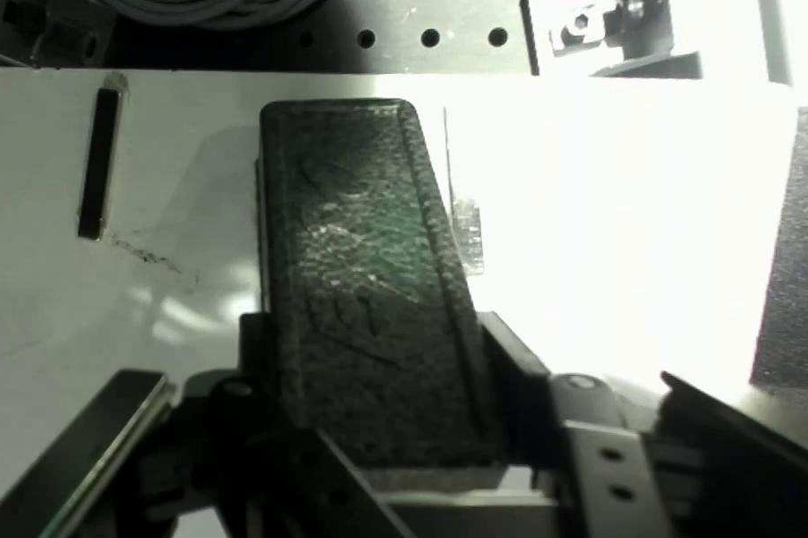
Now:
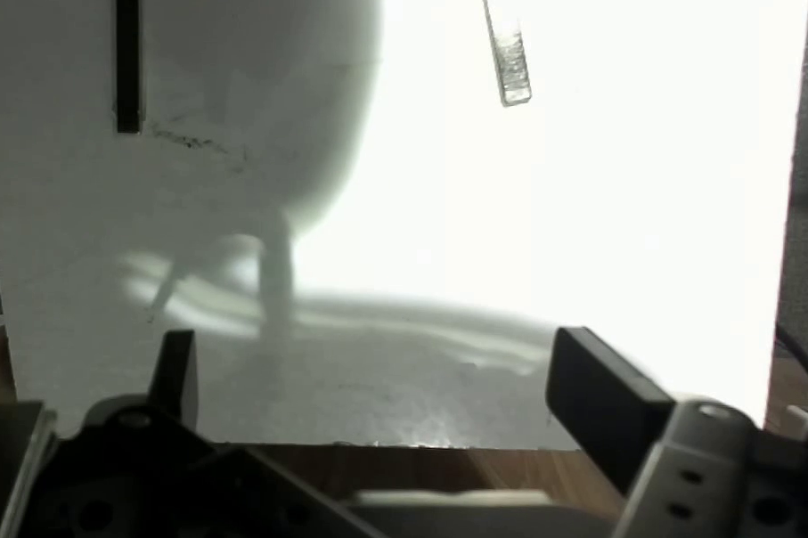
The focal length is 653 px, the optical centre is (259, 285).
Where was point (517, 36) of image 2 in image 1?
[474, 210]
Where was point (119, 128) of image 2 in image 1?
[80, 232]
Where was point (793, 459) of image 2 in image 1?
on the gripper
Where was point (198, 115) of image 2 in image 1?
[157, 231]
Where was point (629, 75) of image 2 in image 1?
[581, 266]
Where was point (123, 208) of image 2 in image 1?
[74, 308]
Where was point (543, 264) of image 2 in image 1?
hidden
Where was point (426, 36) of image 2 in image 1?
hidden
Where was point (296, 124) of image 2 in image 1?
[250, 256]
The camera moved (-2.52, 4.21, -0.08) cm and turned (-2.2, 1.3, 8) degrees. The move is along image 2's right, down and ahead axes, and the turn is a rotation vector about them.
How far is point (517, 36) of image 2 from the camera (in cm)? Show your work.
Match in image 1: (474, 210)
Lens distortion: small
With the camera's turn undone = (474, 210) rotated by (2.2, -1.3, -8) degrees = (445, 157)
Shift in y = 157 - 36 = 121 px
Pixels from centre = 157 - 285 = -128 px
Depth = (focal length * move down - pixels from centre * move ahead) / shift = (653 * 4.21 - (-128) * (-0.08)) / 121 = (2749.13 - 10.24) / 121 = 2738.89 / 121 = 22.6 cm
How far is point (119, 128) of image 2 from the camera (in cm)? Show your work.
Match in image 1: (80, 232)
Lens distortion: small
With the camera's turn undone = (80, 232) rotated by (2.2, -1.3, -8) degrees = (56, 233)
Shift in y = 233 - 128 = 105 px
Pixels from centre = 233 - 285 = -52 px
Depth = (focal length * move down - pixels from centre * move ahead) / shift = (653 * 4.21 - (-52) * (-0.08)) / 105 = (2749.13 - 4.16) / 105 = 2744.97 / 105 = 26.1 cm
